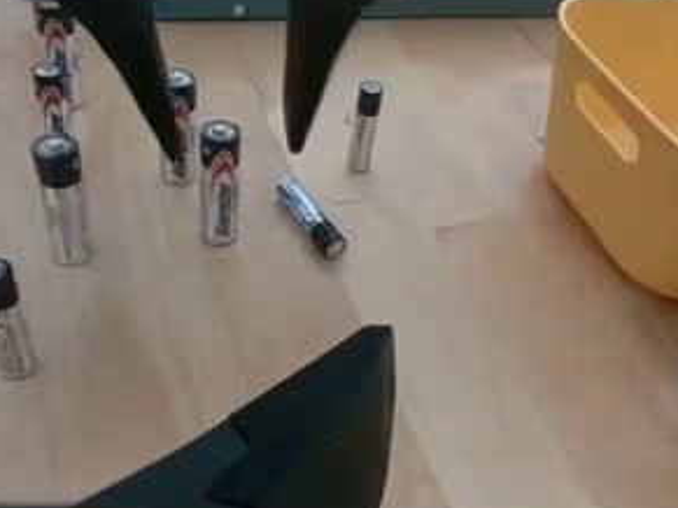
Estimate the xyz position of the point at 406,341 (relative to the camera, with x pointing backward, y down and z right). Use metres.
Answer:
(-0.278, 0.032, 0.025)

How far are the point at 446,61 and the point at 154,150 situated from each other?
6.83 inches

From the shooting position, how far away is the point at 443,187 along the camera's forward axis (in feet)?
1.129

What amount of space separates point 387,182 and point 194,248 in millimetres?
91

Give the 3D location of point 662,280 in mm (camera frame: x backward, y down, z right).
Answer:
(-295, 11, 133)

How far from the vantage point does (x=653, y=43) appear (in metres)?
0.362

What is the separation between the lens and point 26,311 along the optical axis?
10.76 inches

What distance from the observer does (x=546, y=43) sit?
0.456 metres

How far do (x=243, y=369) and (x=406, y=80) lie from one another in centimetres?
20.5

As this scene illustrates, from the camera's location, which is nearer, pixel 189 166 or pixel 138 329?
pixel 138 329

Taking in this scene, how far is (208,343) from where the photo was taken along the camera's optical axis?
27.0 centimetres

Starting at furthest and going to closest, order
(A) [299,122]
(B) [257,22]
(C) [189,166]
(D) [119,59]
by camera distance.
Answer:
(B) [257,22] → (C) [189,166] → (A) [299,122] → (D) [119,59]

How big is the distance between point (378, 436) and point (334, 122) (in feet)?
0.951

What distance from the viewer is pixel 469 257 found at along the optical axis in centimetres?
31.3

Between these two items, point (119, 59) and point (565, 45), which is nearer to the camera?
point (119, 59)

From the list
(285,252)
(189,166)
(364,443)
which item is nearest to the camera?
(364,443)

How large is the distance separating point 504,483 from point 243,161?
7.05 inches

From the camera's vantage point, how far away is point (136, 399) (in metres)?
0.252

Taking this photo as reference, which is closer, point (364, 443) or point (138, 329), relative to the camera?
point (364, 443)

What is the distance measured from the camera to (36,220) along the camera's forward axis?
304 mm

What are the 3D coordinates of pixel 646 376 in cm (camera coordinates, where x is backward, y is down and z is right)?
(-27.4, 4.7, 11.6)

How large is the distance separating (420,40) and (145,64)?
9.26 inches

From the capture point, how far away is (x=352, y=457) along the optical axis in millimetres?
83
